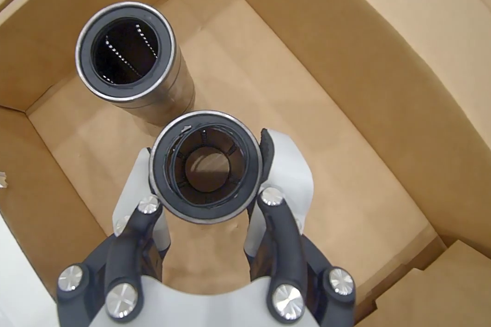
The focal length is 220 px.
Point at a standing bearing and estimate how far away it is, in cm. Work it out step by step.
Pixel: (125, 94)
Endpoints: (91, 91), (176, 42)
Size in the image = sqrt((176 - 91)^2 + (91 - 42)^2) = 98 px
True size ≈ 4.7 cm
Distance = focal length * true size / size in the image = 220 * 4.7 / 98 = 10.6 cm
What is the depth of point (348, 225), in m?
0.161
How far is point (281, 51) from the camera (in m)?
0.172
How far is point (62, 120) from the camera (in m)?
0.181
